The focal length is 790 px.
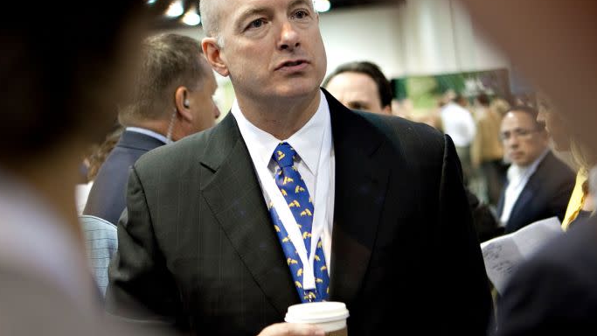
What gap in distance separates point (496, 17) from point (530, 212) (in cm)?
341

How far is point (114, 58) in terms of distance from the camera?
0.65m

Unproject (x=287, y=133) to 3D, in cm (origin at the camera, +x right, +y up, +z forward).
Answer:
(-3, 10, 224)

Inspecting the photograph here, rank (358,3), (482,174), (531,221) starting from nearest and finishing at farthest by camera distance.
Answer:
(531,221)
(482,174)
(358,3)

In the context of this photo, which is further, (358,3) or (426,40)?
(358,3)

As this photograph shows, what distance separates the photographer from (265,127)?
226 centimetres

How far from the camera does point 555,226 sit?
8.40 ft

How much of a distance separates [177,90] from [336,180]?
1.26m

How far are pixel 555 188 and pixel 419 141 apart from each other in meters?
1.64

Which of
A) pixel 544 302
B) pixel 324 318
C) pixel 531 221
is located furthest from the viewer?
pixel 531 221

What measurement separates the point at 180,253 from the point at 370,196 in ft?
1.70

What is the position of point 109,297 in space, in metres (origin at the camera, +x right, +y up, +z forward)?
(-0.52, -0.36, 2.16)

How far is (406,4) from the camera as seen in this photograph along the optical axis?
2.83 ft

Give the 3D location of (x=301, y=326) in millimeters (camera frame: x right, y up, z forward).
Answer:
(5, -327, 1628)

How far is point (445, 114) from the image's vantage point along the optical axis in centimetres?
720

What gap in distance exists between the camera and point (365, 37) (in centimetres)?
1504

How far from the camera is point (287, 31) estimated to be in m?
2.25

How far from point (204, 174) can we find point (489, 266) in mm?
989

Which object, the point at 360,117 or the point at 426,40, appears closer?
the point at 360,117

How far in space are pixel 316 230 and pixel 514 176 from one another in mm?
3866

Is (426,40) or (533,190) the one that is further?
(426,40)

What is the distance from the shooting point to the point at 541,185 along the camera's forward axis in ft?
12.5

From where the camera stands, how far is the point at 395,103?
25.8 feet
